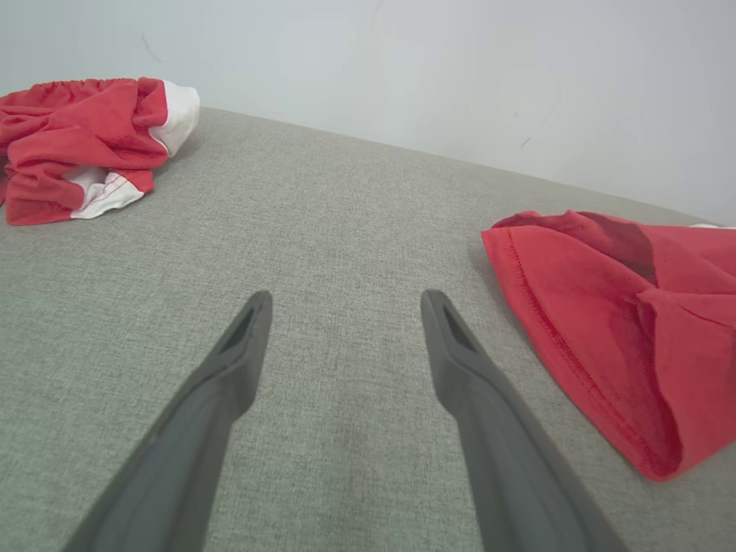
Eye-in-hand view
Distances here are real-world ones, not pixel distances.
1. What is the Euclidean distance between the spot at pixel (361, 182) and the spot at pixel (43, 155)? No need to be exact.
The distance is about 8 in.
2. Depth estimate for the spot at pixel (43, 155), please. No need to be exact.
It's 8 in away.
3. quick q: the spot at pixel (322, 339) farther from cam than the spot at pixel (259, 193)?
No.
